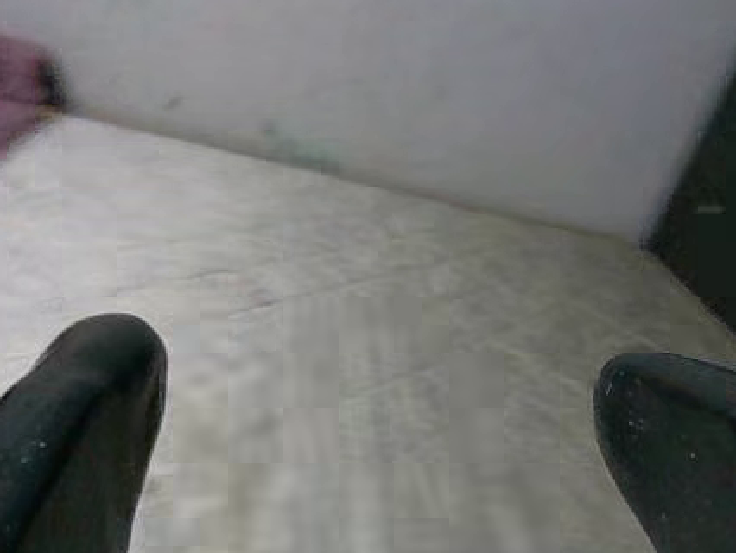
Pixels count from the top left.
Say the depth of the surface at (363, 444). About 71.9 cm.
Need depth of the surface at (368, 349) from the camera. About 88.6 cm.
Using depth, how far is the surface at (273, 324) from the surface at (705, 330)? About 81.8 cm.
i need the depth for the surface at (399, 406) About 79.5 cm.
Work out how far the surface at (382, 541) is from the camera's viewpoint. About 60.8 cm.
